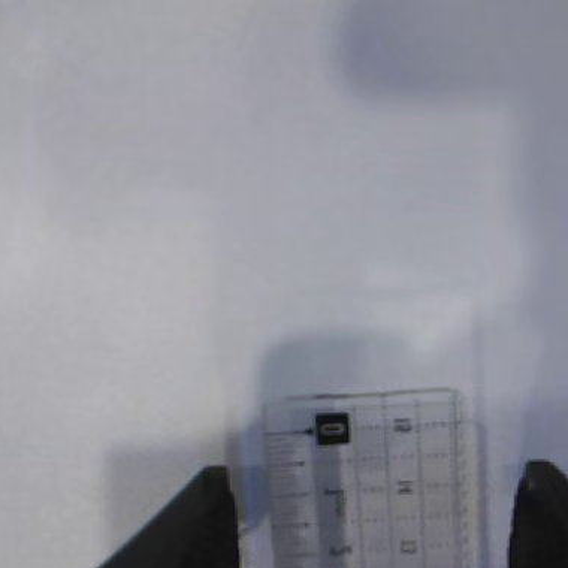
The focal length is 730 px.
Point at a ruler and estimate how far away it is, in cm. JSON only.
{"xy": [365, 467], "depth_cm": 11.9}
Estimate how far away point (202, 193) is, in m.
0.12
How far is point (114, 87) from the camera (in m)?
0.12
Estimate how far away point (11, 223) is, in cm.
11.9
